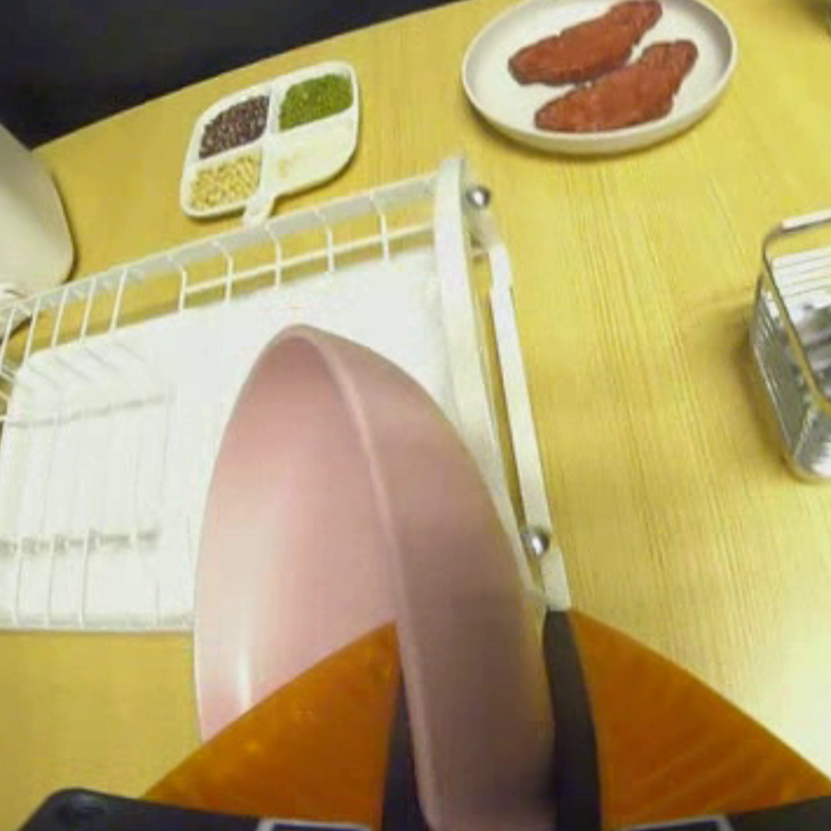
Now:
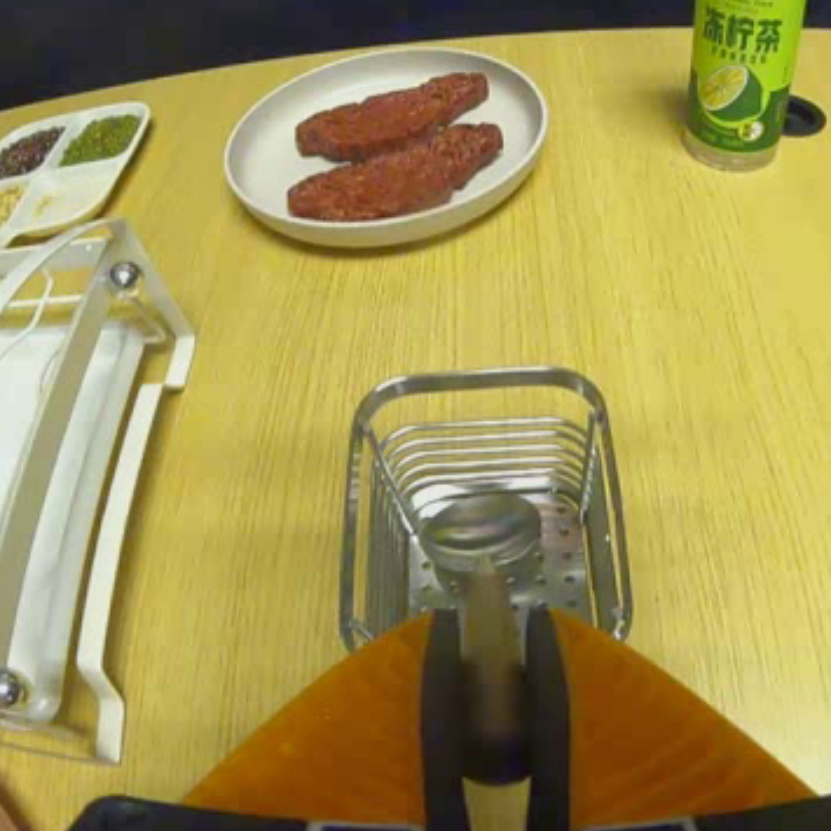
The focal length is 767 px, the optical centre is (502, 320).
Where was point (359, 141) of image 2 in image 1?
[576, 66]
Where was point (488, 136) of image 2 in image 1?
[686, 49]
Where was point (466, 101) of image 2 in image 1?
[649, 22]
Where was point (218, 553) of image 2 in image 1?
[613, 403]
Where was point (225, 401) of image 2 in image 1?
[554, 294]
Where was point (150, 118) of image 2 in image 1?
[355, 73]
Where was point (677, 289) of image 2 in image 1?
out of view
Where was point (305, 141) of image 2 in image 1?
[523, 72]
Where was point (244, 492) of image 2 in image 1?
[615, 353]
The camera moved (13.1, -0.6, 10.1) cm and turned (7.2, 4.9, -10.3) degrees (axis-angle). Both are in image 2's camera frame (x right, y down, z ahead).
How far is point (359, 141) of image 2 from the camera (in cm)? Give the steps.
Same point in image 1: (576, 66)
Lens distortion: too large to triangulate
Estimated depth ≈ 47.4 cm
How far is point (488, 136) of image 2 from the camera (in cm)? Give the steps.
Same point in image 1: (686, 49)
Lens distortion: too large to triangulate
Estimated depth ≈ 46.3 cm
